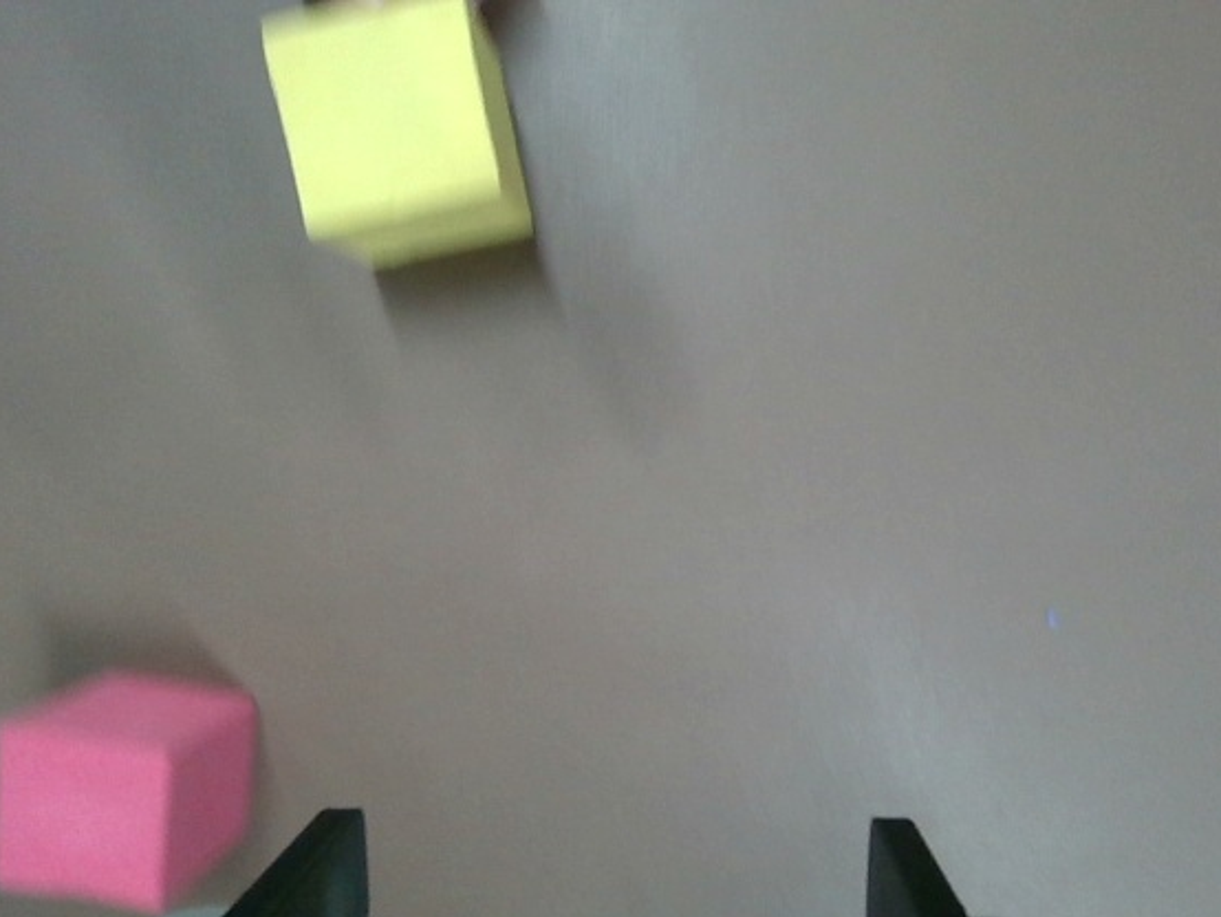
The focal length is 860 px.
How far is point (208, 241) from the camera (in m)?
0.323
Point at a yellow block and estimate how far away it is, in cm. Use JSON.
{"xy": [393, 100], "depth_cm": 25.9}
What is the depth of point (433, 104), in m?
0.259
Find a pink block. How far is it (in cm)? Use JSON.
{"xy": [124, 777], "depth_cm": 29.5}
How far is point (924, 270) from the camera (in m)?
0.322
